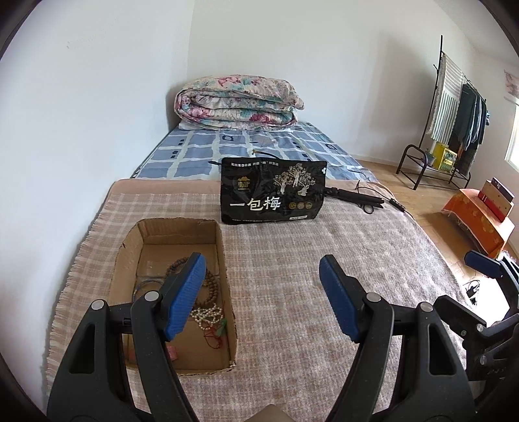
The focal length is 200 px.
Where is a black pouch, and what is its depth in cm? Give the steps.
Location: (272, 194)
Edge pixels: (268, 156), (269, 222)
Apparent size = √((269 - 268)² + (222 - 156)²) = 66 px
True size ≈ 14.7 cm
Distance = focal length × true size / apparent size = 200 × 14.7 / 66 = 44.5 cm
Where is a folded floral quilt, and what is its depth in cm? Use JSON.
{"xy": [238, 104], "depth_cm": 101.8}
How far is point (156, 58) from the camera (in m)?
0.620
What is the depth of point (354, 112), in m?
1.578
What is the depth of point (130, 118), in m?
0.544
